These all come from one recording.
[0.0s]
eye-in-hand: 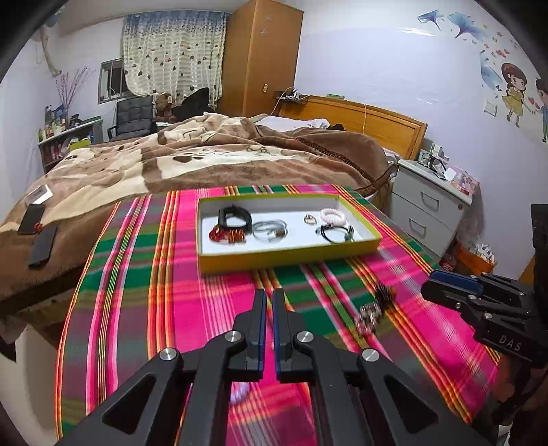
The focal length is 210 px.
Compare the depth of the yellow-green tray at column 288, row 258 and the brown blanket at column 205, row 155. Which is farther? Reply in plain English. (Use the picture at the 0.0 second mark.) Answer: It's the brown blanket.
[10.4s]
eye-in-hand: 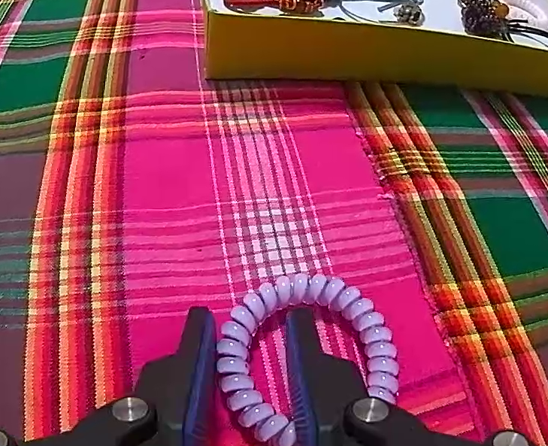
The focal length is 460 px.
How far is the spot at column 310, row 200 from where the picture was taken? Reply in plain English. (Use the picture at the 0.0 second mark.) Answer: About 41.0 cm from the camera.
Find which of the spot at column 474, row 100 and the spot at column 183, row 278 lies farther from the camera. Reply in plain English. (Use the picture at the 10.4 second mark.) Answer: It's the spot at column 474, row 100.
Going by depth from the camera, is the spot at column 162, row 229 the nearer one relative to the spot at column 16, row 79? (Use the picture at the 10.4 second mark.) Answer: yep
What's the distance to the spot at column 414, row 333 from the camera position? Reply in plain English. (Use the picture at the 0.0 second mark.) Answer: Roughly 20.3 cm from the viewpoint.
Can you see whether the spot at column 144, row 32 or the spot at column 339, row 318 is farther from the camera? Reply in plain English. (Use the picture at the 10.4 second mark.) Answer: The spot at column 144, row 32 sits farther back.
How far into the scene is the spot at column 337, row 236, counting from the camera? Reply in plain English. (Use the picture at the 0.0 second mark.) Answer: The depth is 35.1 cm.
